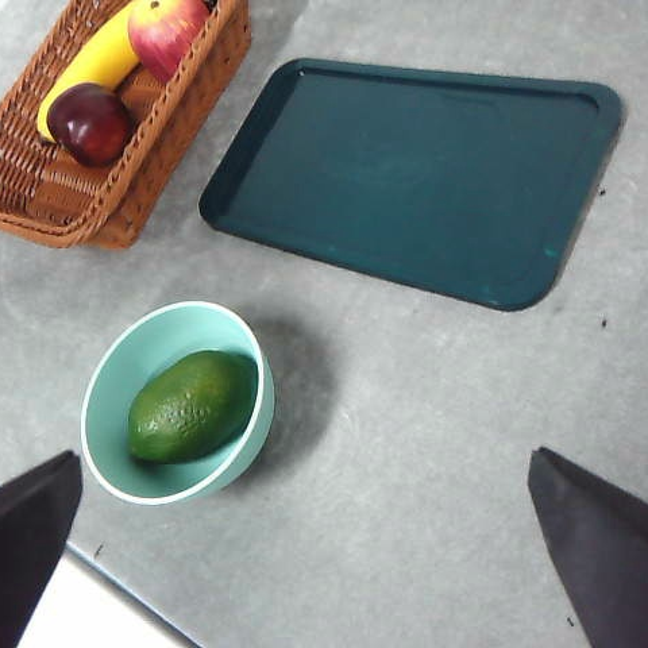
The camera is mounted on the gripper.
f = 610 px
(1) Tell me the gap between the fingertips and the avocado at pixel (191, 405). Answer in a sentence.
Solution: Distance from the claw tips to the avocado at pixel (191, 405) is estimated at 23.7 centimeters.
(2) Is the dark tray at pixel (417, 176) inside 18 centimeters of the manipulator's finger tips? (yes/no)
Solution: No
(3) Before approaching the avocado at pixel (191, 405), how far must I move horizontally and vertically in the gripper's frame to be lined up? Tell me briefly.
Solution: Go 6.6 centimeters to the left and 9.9 centimeters down.
